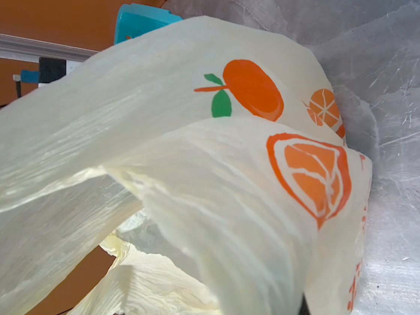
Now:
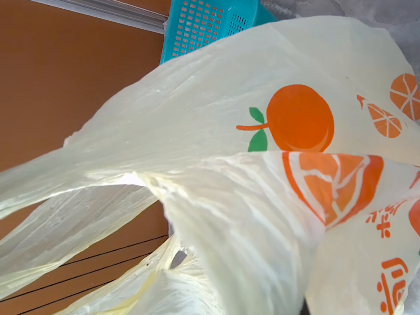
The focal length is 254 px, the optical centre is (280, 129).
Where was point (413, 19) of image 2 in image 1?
[326, 39]
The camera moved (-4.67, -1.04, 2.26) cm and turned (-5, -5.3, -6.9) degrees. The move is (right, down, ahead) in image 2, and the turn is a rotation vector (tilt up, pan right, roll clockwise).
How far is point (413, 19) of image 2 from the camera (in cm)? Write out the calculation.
In image 1: (326, 39)
Lens distortion: small, but non-square pixels can throw off triangulation
Estimated depth ≈ 28.4 cm
